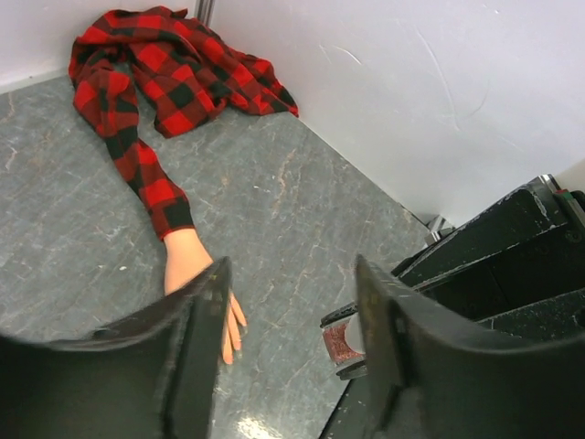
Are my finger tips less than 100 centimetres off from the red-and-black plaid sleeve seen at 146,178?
Yes.

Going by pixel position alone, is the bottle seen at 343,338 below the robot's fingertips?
Yes.

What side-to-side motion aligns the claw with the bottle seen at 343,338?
2.4 centimetres to the right.

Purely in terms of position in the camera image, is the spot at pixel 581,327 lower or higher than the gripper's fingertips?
Lower.

